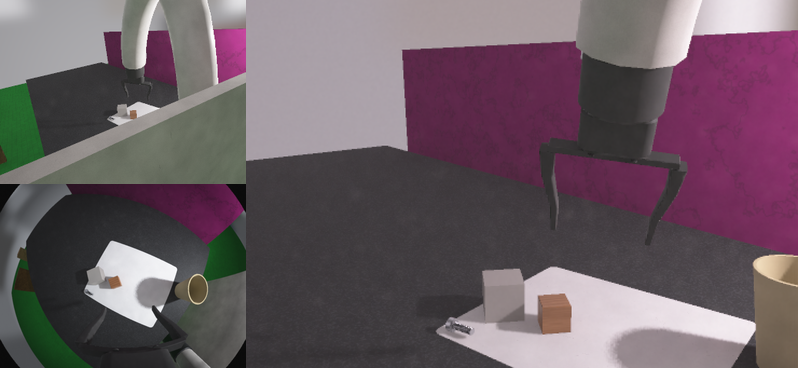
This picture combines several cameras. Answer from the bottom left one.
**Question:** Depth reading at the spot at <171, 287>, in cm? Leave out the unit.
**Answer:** 26.0

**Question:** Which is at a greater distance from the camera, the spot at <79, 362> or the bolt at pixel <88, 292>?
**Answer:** spot at <79, 362>

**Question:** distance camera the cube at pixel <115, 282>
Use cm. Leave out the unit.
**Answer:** 25.4

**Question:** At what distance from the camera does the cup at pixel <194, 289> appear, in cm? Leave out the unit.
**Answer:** 20.4

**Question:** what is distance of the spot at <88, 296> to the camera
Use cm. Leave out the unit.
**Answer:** 28.9

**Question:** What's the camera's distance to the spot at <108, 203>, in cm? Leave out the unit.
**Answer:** 38.3

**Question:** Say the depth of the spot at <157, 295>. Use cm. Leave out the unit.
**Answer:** 26.1

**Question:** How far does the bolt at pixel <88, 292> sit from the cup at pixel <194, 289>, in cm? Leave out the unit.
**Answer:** 35.8

